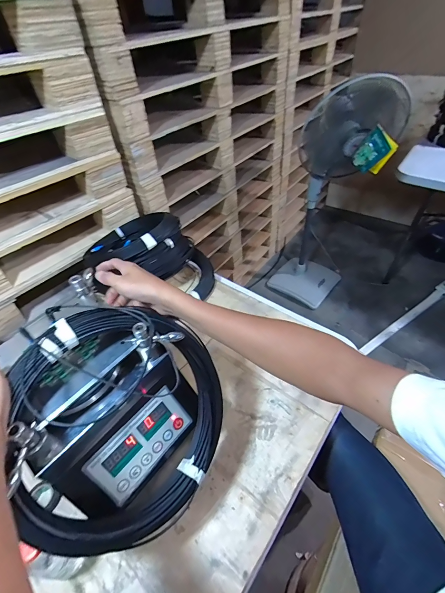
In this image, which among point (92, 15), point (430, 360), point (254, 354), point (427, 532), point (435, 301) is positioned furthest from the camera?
point (435, 301)

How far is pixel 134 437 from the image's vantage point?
0.449 metres

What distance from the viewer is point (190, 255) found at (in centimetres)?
92.8

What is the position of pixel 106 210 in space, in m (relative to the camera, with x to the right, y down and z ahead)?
(-0.375, -0.282, 0.948)

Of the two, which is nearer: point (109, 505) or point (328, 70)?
point (109, 505)

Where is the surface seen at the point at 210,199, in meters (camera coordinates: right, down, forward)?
(-0.058, -0.456, 1.356)

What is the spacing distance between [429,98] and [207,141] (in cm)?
121.5

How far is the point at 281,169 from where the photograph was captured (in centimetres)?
170.5

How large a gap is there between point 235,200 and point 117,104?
2.483 ft

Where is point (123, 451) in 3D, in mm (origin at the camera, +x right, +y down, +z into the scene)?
(-147, 229, 441)

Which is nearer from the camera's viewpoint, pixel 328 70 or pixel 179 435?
pixel 179 435

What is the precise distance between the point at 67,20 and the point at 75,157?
29.9 cm

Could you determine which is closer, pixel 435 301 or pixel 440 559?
pixel 440 559

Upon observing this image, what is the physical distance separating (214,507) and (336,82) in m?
2.079

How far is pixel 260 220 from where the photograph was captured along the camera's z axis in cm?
182.5

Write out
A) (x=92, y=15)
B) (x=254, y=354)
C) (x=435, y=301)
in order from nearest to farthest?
(x=254, y=354)
(x=92, y=15)
(x=435, y=301)

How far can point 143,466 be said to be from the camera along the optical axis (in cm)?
45.6

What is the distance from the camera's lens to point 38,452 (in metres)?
0.359

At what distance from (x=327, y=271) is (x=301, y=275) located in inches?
7.66

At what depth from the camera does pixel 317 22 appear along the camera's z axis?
1511mm

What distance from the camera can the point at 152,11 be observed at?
148.0 cm

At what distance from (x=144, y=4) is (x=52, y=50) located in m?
1.212

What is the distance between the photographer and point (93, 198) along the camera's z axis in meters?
0.910
